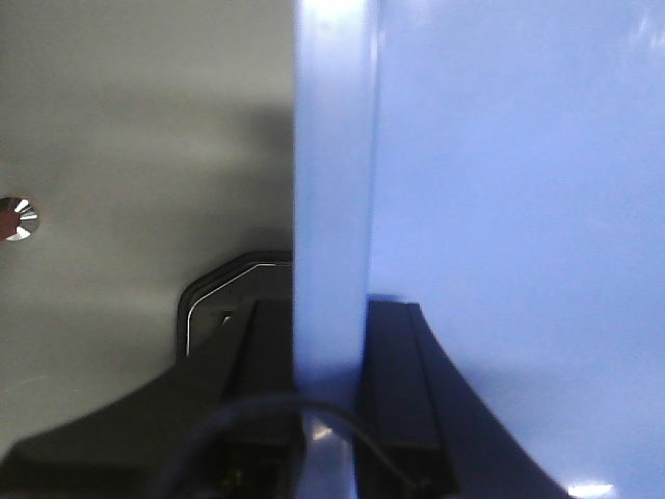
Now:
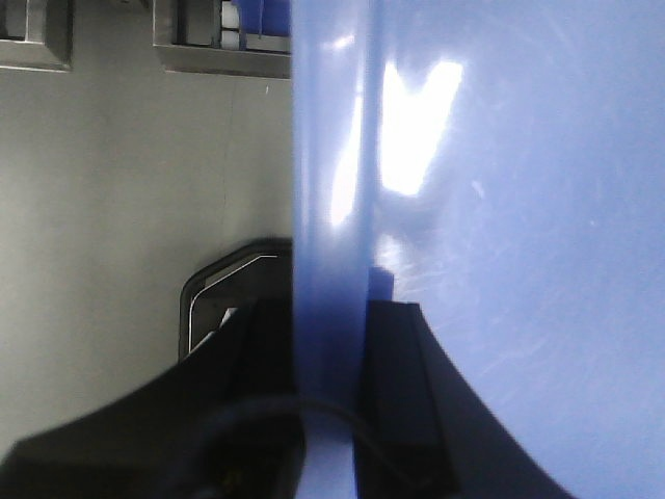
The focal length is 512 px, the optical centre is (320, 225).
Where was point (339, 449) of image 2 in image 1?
moved
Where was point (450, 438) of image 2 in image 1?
on the gripper
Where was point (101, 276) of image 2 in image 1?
[100, 281]
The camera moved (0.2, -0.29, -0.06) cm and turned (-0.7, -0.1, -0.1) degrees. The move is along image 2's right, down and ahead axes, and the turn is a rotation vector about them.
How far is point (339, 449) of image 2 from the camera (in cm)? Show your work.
In image 1: it moved, so can't triangulate
Depth by eye: about 10.2 cm
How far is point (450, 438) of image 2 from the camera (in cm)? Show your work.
In image 1: it moves with the camera, so can't triangulate
Depth by eye: about 7.2 cm
